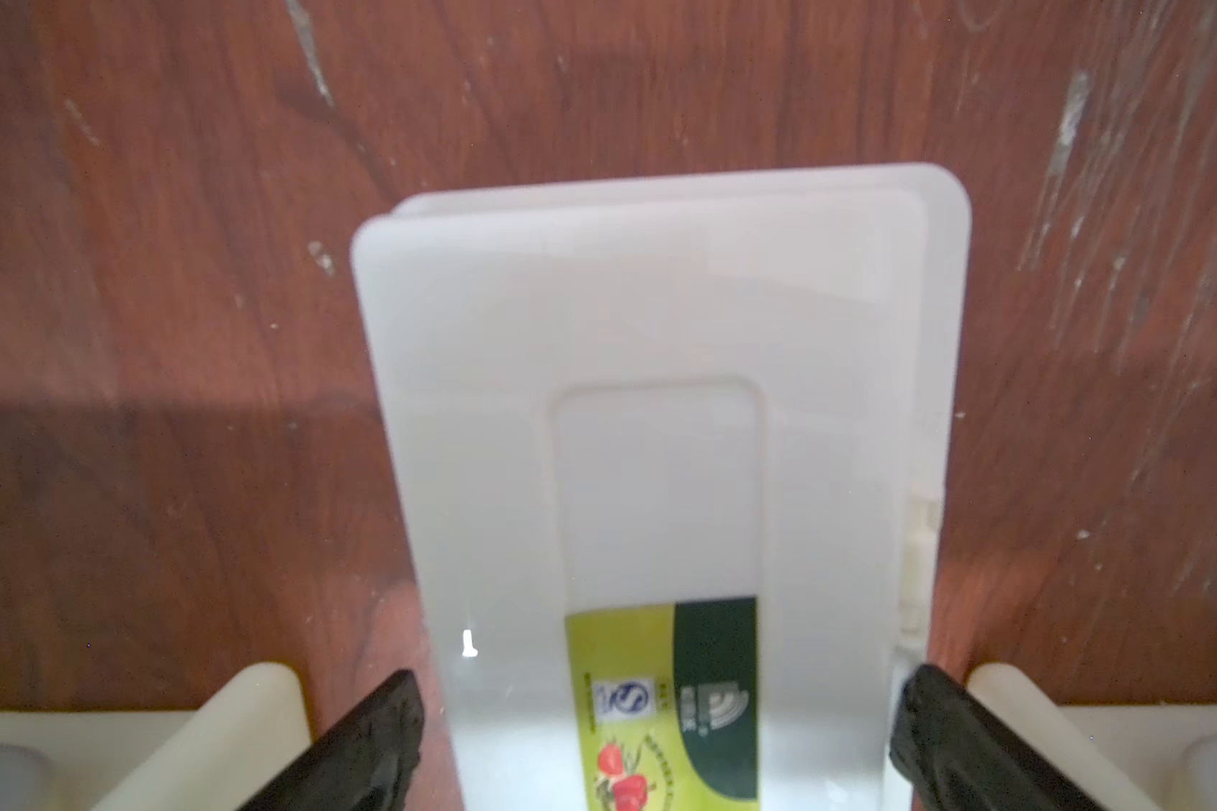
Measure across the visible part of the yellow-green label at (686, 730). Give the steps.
True size: about 3.4 cm
Edge pixels: (579, 733), (757, 729)
Apparent size = sqrt((757 - 579)^2 + (733 - 729)^2) = 178 px
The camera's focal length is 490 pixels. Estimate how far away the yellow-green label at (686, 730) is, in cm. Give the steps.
Distance = focal length * true size / apparent size = 490 * 3.4 / 178 = 9.4 cm
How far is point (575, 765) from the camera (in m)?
0.10
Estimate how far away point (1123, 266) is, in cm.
9.8
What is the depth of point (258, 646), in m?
0.11
